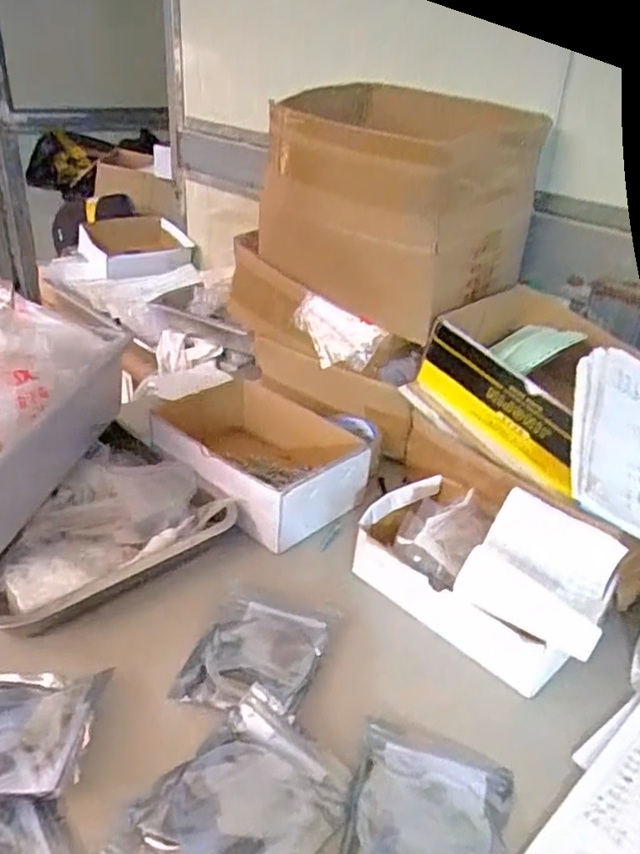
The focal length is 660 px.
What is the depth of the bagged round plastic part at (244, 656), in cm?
64.3
